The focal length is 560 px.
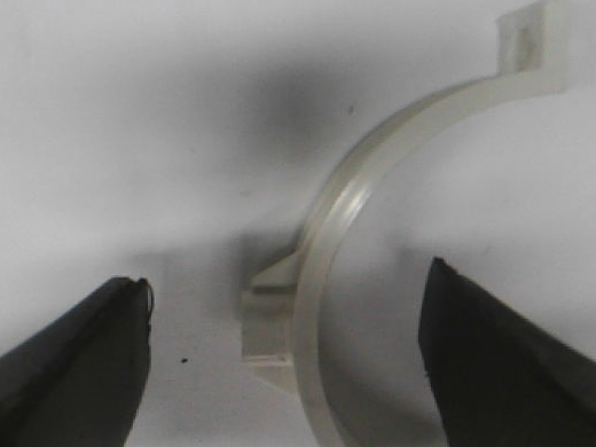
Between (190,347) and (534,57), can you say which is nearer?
(534,57)

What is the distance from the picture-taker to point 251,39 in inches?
5.39

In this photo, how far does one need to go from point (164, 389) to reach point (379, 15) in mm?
110

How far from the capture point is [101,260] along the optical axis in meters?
0.142

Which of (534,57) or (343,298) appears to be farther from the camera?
(343,298)

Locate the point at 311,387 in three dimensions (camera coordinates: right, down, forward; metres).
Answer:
(0.003, 0.038, 0.135)

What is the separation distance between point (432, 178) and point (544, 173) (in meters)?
0.031

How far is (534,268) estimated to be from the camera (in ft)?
0.513

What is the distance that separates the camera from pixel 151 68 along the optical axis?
13.5 cm

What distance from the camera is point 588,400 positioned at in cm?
7.3

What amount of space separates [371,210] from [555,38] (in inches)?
2.29

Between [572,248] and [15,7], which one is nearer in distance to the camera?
[15,7]

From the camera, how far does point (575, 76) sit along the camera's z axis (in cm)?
14.8

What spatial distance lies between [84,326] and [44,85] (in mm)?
69

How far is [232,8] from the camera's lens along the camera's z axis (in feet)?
0.443

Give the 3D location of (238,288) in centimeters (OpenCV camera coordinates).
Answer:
(-1.5, 1.7, 14.7)

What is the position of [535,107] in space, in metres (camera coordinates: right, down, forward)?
(0.062, -0.031, 0.148)

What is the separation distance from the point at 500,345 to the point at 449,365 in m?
0.021

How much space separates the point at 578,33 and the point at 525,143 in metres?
0.031

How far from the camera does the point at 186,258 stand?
0.473ft

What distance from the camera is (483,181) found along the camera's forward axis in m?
0.150
